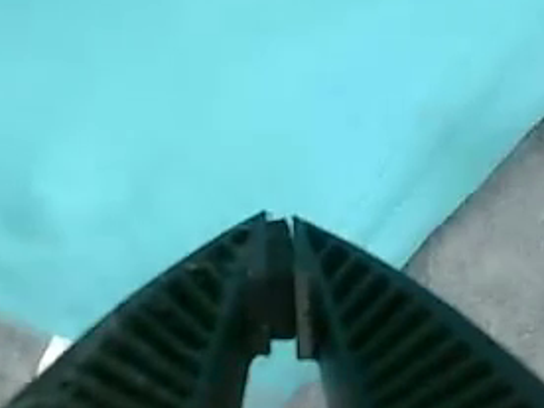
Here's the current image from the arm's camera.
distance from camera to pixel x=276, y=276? Approximately 12.3 cm.
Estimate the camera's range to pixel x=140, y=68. Approximately 19.9 cm.
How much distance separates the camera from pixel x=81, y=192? Approximately 20.9 cm.
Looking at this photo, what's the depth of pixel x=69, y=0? Approximately 19.3 cm.
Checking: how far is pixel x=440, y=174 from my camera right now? Approximately 21.4 cm.
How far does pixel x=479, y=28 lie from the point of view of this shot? Approximately 20.0 cm.
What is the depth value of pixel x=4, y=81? Approximately 19.9 cm.
